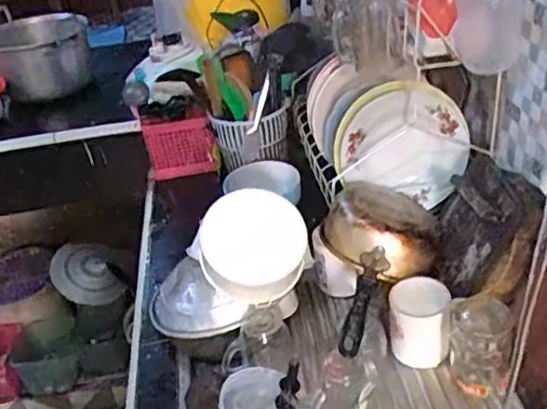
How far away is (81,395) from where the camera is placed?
1.895 metres

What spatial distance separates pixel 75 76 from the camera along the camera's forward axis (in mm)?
1761

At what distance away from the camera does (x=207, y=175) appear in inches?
55.31

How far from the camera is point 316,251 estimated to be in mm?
940

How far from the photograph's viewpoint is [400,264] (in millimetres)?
848

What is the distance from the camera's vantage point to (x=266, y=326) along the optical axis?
0.796m

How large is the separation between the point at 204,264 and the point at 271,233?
150 mm

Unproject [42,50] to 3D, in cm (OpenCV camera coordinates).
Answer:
(-59.8, -39.8, 157.6)

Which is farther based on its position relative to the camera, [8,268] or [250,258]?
[8,268]

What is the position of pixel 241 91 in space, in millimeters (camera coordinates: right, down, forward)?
(-63, -222, 1186)

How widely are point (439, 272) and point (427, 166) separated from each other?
206mm

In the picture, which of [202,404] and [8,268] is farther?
[8,268]

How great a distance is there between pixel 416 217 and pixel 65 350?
4.617 ft

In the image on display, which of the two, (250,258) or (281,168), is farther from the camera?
(281,168)

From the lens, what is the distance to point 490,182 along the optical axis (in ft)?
2.751

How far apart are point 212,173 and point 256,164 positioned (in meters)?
0.184

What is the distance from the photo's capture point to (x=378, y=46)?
3.167ft

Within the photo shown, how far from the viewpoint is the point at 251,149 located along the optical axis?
127.4 centimetres

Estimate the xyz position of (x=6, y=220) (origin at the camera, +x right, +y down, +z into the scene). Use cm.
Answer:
(-80.2, 4.9, 181.1)

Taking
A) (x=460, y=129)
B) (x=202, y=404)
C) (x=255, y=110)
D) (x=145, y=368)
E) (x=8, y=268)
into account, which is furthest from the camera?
(x=8, y=268)

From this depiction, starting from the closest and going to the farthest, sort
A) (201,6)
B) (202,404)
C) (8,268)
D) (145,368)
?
(202,404)
(145,368)
(201,6)
(8,268)

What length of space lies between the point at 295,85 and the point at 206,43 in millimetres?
375

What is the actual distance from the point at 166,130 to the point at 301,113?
0.300 metres
